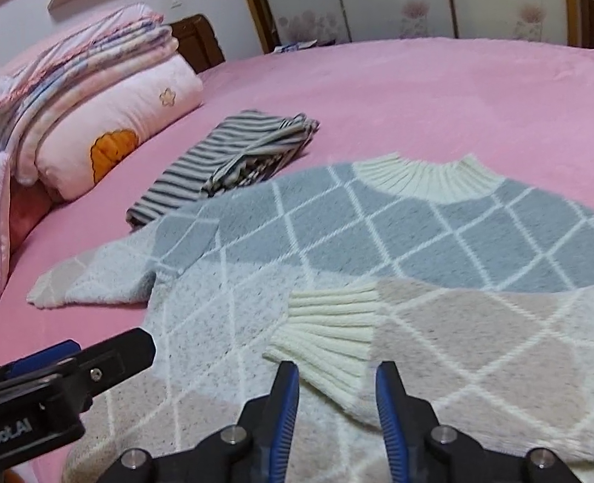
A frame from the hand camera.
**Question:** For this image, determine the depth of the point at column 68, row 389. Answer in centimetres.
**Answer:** 7.5

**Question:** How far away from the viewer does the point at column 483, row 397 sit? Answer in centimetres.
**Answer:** 15.6

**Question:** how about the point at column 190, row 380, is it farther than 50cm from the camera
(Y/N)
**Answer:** N

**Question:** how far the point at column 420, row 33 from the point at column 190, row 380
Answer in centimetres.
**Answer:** 220.8

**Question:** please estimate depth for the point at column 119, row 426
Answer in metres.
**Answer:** 0.229

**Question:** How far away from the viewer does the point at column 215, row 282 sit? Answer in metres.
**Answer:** 0.321

